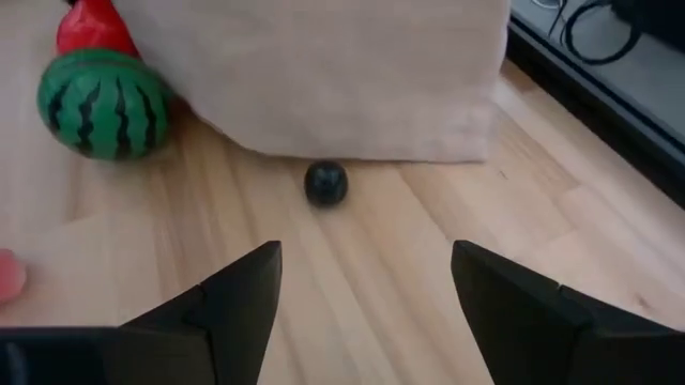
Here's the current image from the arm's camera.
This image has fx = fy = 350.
Operator: Suppose someone exchanges the positions of the small dark ball at pixel (325, 183) and the red fruit at pixel (94, 27); where would the red fruit at pixel (94, 27) sit relative to the small dark ball at pixel (325, 183) in the photo, left or right?
Robot: right
Operator: Going straight to the striped green melon at pixel (102, 103) from the small dark ball at pixel (325, 183), does the wrist move toward the image's right or left side?
Robot: left
Operator: If both were moved onto an empty tray, which would take up more of its surface, the small dark ball at pixel (325, 183) or the striped green melon at pixel (102, 103)?
Robot: the striped green melon
Operator: Reading the picture downward from its upper edge, which comes last, the striped green melon at pixel (102, 103) or the red fruit at pixel (94, 27)?
Robot: the striped green melon
